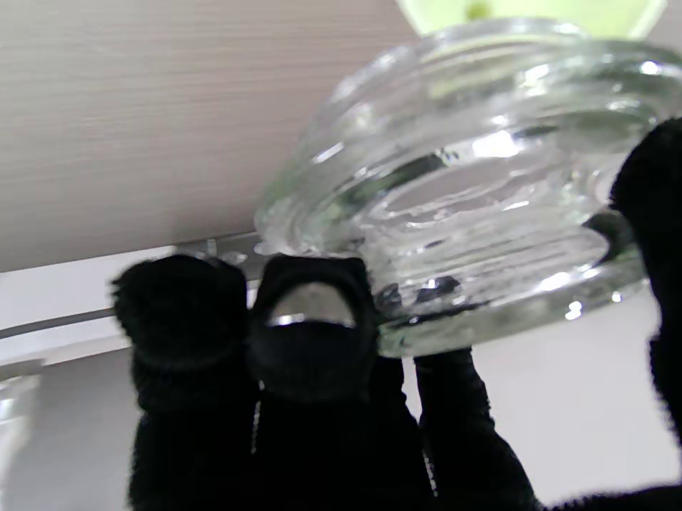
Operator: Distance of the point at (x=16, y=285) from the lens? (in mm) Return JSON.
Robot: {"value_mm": 413}
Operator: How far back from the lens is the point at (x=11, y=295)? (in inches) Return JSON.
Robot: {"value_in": 16.1}
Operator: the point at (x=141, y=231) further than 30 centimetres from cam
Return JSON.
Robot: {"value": true}
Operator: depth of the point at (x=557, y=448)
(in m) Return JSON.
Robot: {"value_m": 0.364}
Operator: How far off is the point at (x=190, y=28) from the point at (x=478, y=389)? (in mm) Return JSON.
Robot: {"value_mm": 227}
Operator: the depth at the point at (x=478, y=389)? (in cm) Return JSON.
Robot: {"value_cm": 11.9}
